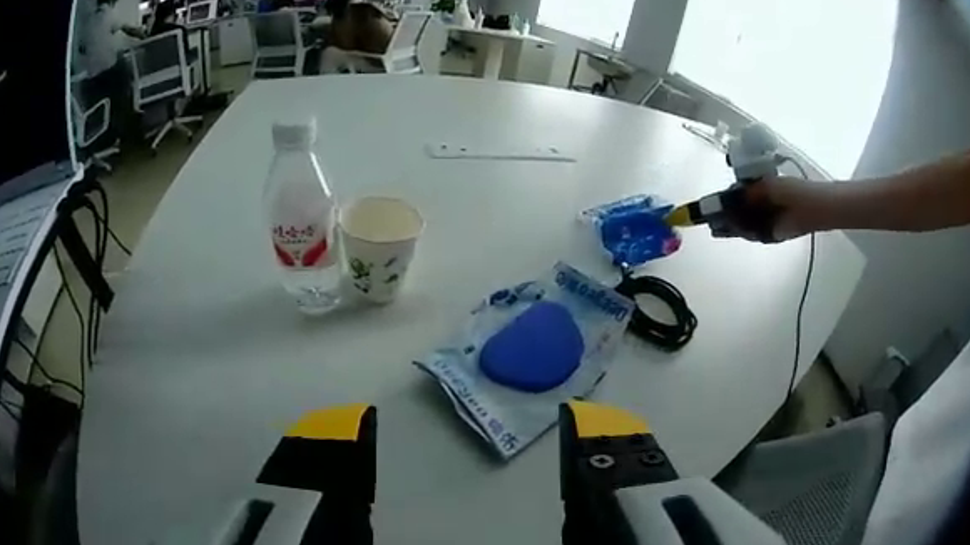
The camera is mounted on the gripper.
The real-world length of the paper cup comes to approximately 0.096 meters.
